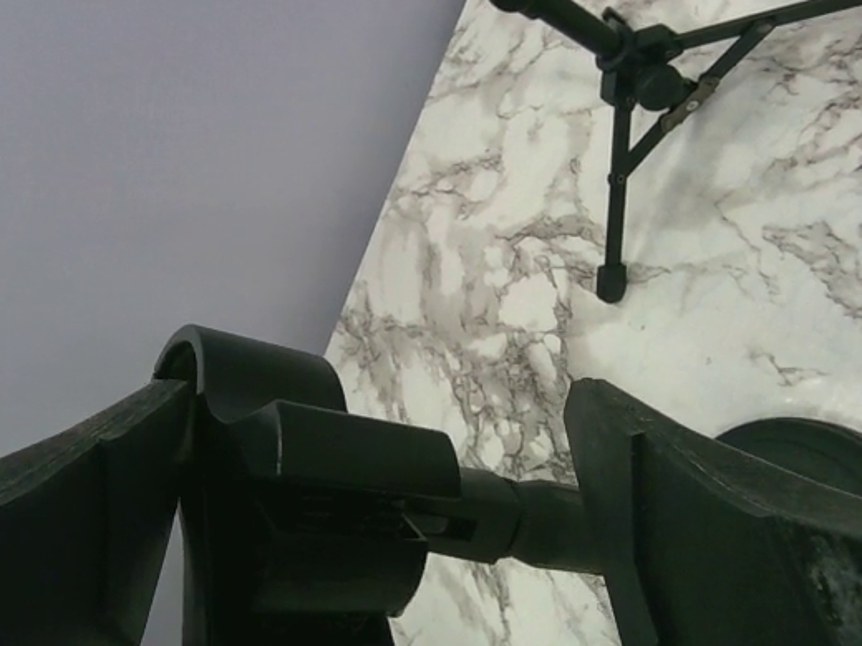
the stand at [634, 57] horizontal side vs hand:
right
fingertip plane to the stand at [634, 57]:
8.1 in
